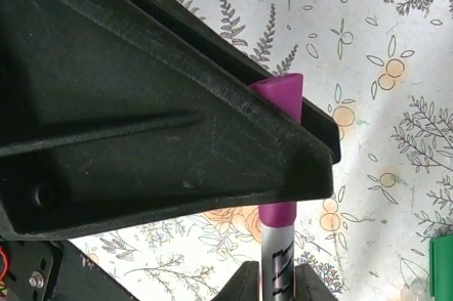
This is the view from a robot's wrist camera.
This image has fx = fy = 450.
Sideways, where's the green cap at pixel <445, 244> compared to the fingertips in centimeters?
8 centimetres to the right.

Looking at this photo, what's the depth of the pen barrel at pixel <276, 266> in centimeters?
13 centimetres.

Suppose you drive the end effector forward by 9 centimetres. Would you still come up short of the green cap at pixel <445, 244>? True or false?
False.

